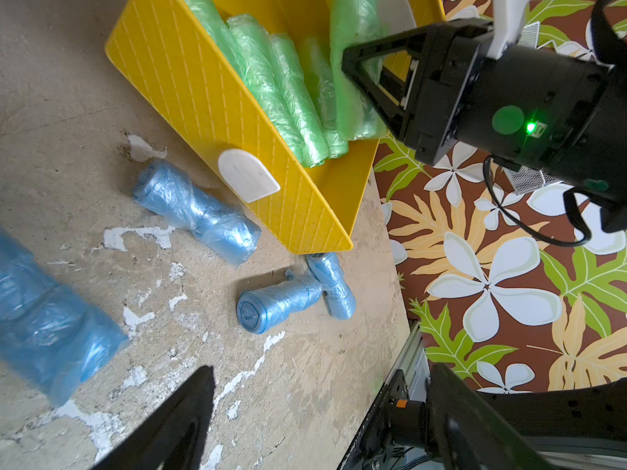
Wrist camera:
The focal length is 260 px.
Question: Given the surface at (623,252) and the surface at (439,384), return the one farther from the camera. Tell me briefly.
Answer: It's the surface at (623,252).

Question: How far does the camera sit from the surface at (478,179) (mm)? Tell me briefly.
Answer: Somewhere near 604 millimeters.

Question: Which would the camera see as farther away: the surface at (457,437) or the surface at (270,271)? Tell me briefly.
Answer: The surface at (270,271), I'd say.

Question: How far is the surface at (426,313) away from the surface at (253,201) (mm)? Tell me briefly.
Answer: Around 666 millimeters.

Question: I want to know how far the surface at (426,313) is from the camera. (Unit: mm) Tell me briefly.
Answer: I'd say 710 millimeters.

